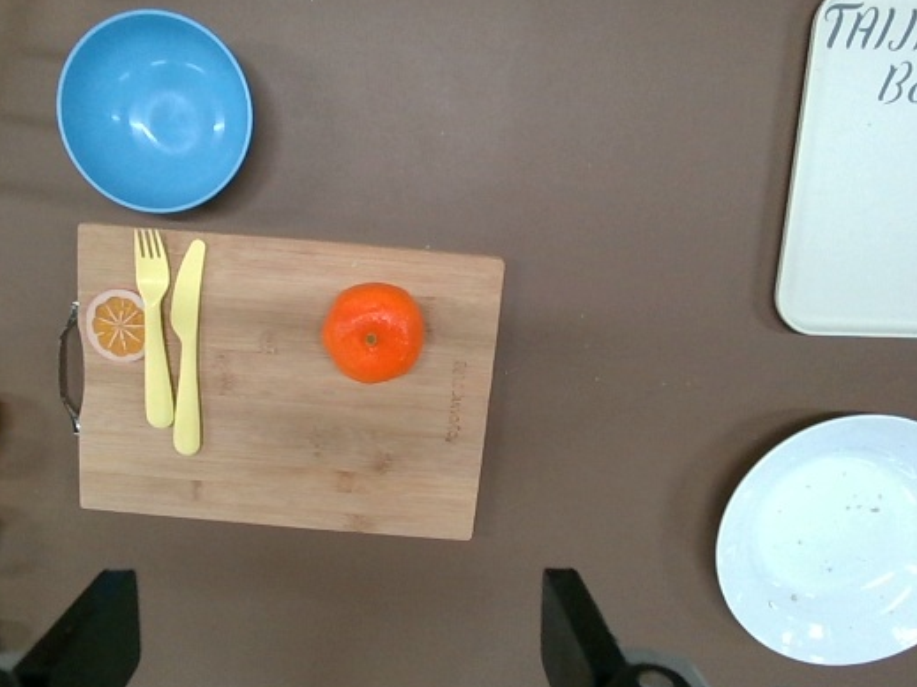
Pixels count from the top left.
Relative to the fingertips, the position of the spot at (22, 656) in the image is lower.
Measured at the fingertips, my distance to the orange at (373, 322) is 12.7 inches.
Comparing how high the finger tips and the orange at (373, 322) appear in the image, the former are lower.
